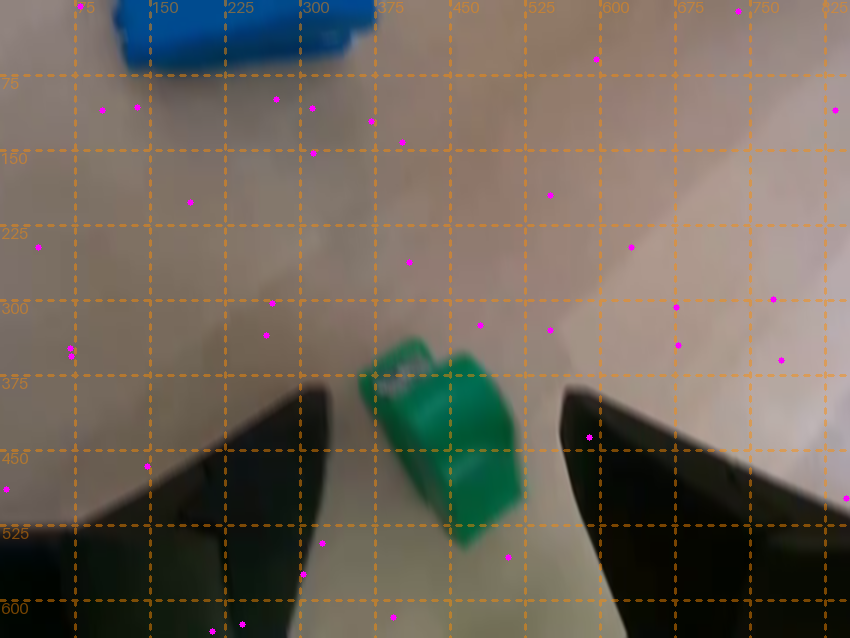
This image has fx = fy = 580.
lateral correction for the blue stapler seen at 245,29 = left
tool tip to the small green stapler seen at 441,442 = 1.3 centimeters
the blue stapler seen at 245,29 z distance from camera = 8.0 centimeters
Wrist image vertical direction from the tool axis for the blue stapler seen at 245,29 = up
